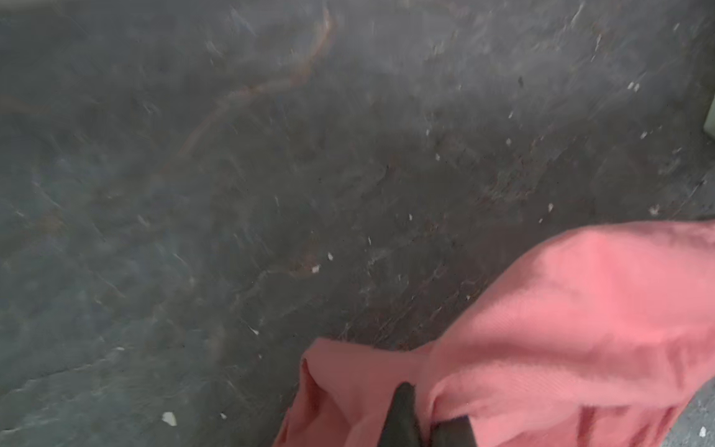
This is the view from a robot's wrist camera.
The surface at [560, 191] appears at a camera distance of 370 mm.
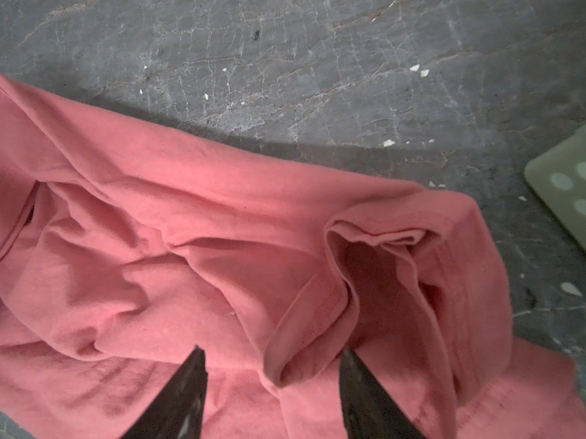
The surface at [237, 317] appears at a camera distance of 143 mm.
